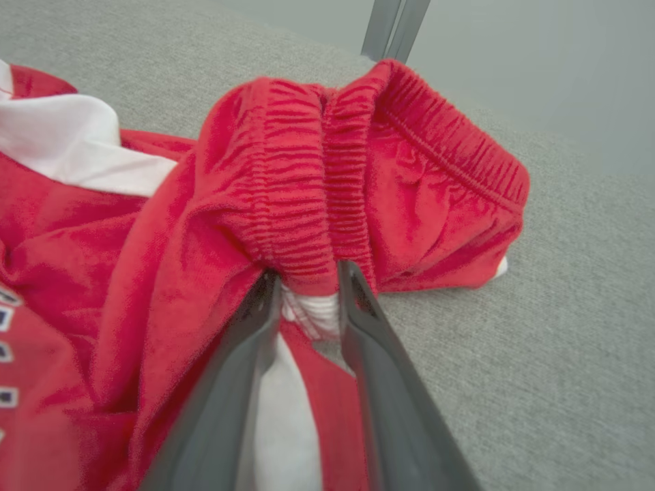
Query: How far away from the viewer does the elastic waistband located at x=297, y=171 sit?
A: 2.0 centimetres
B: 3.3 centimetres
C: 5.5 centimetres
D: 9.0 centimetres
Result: D: 9.0 centimetres
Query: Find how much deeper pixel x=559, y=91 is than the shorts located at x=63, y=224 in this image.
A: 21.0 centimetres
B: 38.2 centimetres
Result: B: 38.2 centimetres
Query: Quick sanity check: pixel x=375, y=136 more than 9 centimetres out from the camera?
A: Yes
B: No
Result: A: Yes
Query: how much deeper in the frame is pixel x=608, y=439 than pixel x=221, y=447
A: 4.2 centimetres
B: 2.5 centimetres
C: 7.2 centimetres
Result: C: 7.2 centimetres
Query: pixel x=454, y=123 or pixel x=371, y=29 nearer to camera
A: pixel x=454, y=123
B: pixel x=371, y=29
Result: A: pixel x=454, y=123
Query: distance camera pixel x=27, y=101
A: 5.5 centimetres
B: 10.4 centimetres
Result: B: 10.4 centimetres
